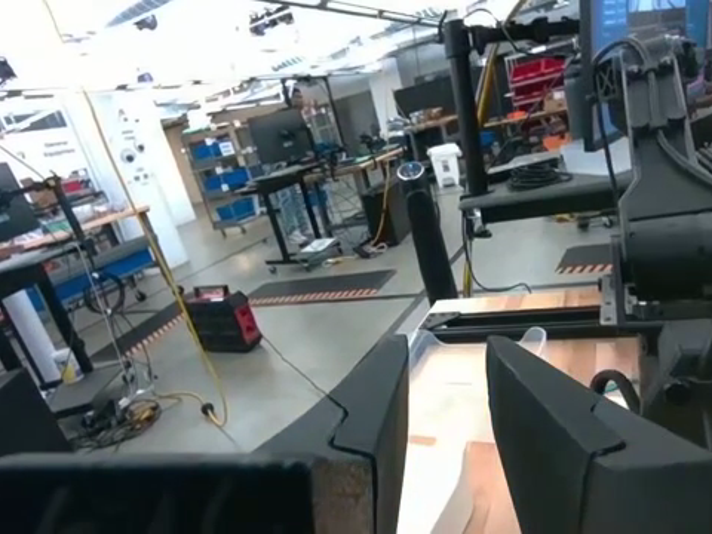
Input: How far is the spot at 28,359 beyond the spot at 678,238 as seen from the camera? Reply in plain English.
Output: I'd say 2.97 metres.
Input: Of the spot at 387,312 and the spot at 125,128, which sits deeper in the scene? Reply in plain English.
Output: It's the spot at 125,128.
Input: Give the 3D distance separating the spot at 28,359 and the spot at 294,386. Reply in plain English.
Output: I'd say 1.84 metres.
Input: How far is the spot at 249,395 from me, looking through this camera? Reply in plain English.
Output: The depth is 2.68 metres.
